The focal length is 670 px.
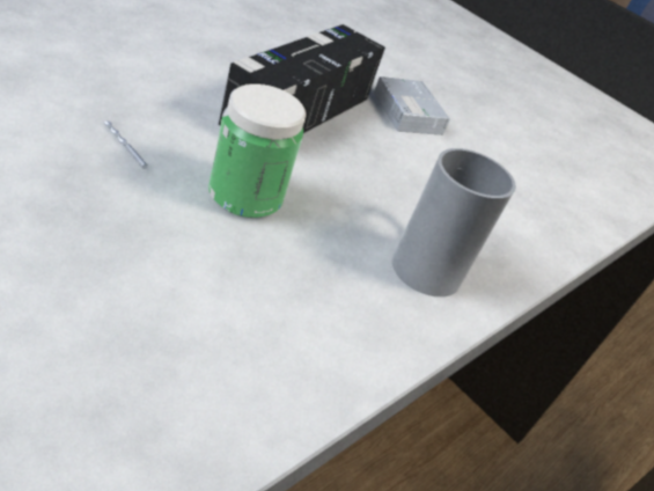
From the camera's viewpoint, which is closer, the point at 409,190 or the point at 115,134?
the point at 115,134

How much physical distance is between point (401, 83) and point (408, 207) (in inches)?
8.88

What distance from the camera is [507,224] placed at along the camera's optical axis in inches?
27.95

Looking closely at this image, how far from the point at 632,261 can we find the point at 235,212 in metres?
0.793

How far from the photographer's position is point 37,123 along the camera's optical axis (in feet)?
2.027

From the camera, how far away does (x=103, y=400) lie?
1.392 feet

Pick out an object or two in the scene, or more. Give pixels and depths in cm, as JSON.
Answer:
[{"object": "mug", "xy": [452, 221], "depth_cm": 53.9}, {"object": "box", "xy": [411, 105], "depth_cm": 80.0}, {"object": "jar", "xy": [256, 151], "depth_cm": 54.7}]

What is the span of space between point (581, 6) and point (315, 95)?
0.584 meters

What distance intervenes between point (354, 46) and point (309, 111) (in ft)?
0.358

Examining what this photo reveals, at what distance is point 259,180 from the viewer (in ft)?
1.859

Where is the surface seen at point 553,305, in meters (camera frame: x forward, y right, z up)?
(1.253, 0.419, -0.110)

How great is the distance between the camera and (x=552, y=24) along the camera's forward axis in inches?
43.30

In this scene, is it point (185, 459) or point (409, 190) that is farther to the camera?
point (409, 190)

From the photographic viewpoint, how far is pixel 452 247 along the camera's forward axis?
1.813 ft

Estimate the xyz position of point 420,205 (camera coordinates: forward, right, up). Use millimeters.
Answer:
(561, 78, 33)

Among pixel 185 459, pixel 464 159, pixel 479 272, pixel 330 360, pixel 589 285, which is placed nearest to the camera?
pixel 185 459

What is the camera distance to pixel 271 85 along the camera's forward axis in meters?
0.642

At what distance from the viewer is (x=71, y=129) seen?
0.625m
